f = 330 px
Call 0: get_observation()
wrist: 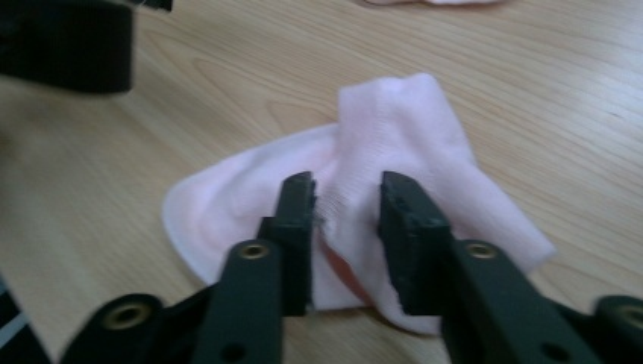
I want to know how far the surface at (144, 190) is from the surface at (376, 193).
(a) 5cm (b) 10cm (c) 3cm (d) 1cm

(b) 10cm

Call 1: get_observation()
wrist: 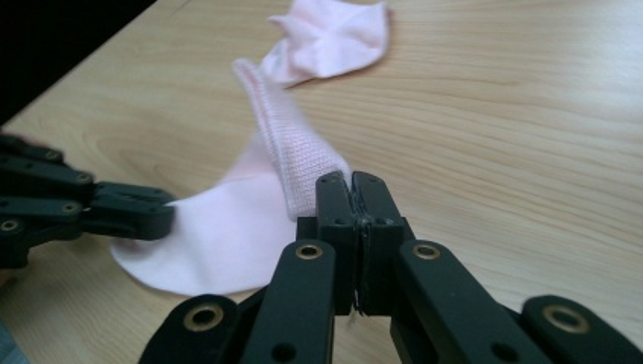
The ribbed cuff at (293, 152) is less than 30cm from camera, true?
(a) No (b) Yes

(b) Yes

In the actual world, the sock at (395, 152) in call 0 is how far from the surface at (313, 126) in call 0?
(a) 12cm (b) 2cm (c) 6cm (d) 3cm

(c) 6cm

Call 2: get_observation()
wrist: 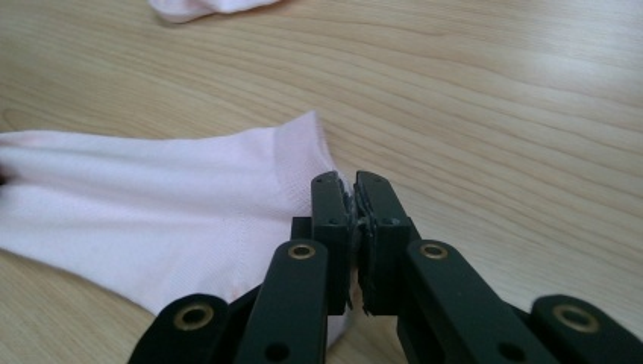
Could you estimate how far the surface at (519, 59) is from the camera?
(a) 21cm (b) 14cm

(b) 14cm

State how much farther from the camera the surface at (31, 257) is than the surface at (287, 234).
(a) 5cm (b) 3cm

(b) 3cm

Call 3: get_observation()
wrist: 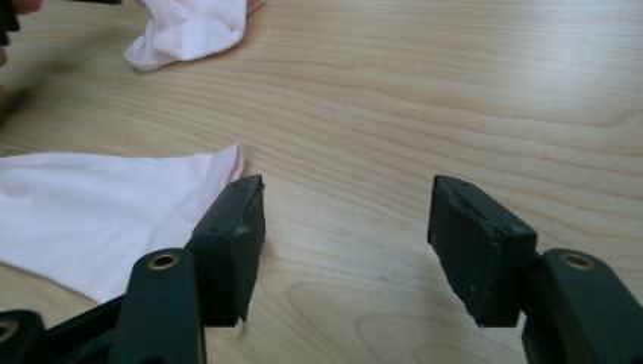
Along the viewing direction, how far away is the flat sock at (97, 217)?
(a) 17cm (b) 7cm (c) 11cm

(a) 17cm

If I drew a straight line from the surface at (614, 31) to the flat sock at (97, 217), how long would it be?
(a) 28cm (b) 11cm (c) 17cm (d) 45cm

(a) 28cm

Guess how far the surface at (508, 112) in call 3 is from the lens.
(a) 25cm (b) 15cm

(b) 15cm

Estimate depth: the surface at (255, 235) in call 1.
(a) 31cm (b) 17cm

(b) 17cm

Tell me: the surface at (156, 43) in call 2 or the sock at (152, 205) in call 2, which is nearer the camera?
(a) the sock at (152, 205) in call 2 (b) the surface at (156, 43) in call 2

(a) the sock at (152, 205) in call 2

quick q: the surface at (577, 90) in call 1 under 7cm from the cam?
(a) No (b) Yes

(a) No

